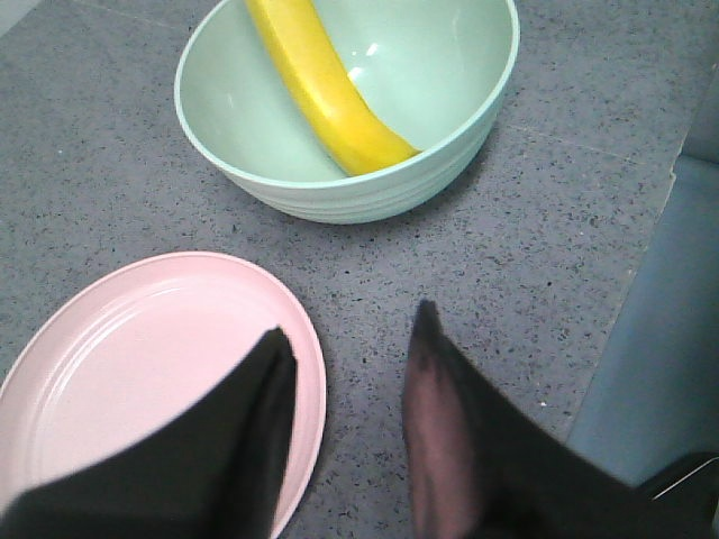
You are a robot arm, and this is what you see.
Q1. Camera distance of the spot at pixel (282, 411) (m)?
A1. 0.105

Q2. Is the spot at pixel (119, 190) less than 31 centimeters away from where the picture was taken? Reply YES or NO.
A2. NO.

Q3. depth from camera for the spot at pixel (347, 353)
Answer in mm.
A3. 319

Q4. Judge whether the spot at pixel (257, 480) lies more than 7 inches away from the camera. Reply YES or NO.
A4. NO.

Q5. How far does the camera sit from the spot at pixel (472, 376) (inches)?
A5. 3.8

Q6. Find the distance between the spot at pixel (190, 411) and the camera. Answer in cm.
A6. 8.3

